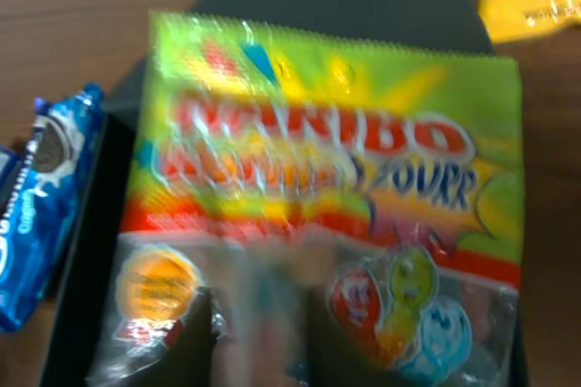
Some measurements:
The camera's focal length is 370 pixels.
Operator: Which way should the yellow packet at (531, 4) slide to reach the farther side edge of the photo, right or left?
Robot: left
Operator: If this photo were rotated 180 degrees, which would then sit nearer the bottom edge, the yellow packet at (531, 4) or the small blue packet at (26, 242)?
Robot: the yellow packet
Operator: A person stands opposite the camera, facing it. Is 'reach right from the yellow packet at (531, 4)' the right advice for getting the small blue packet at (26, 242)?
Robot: yes
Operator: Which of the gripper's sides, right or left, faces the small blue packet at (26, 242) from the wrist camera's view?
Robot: left
